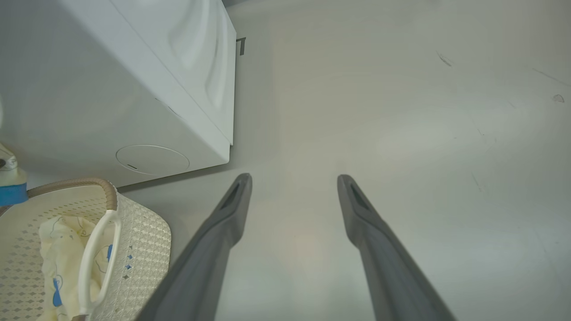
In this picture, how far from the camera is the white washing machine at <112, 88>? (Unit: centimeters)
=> approx. 24.6 cm
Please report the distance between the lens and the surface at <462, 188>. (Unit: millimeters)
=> approx. 324 mm
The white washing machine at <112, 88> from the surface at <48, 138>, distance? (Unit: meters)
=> approx. 0.156 m
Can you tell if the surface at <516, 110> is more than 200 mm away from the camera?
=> yep
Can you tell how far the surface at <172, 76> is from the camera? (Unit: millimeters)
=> approx. 290 mm
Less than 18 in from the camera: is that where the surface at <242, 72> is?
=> nope
